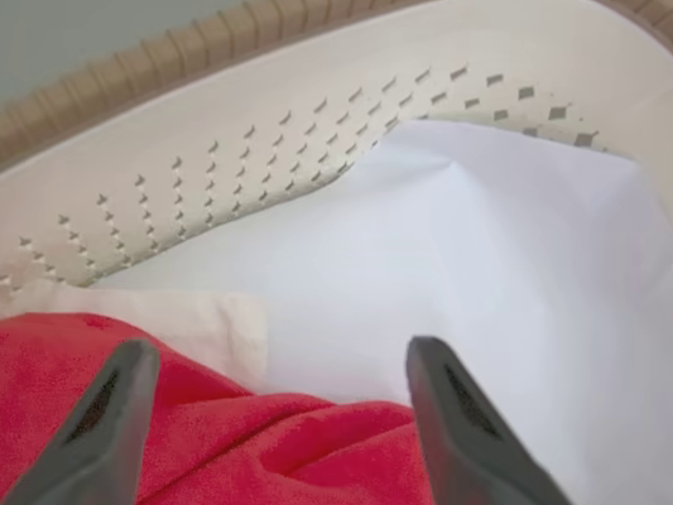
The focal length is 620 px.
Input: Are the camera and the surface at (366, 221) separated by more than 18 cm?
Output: Yep.
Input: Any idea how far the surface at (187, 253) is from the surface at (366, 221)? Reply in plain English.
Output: Taking depth into account, the surface at (187, 253) and the surface at (366, 221) are 7.4 cm apart.
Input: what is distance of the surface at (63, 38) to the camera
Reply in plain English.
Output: Relative to the camera, the surface at (63, 38) sits at a depth of 28.7 cm.
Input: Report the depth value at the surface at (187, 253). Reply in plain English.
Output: The surface at (187, 253) appears at a camera distance of 23.4 cm.
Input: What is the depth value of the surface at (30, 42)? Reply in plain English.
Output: From the lens, the surface at (30, 42) is about 28.2 cm away.
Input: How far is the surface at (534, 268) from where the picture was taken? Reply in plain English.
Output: The image puts the surface at (534, 268) at a depth of 25.2 cm.
